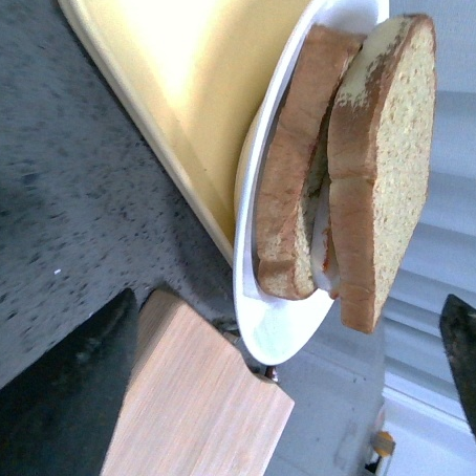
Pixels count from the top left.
Measured along the approach axis, the fingertips are short of the plate at (277, 326) by 0.085 m.
For pointing at the plate at (277, 326), the required shift in the wrist image is down.
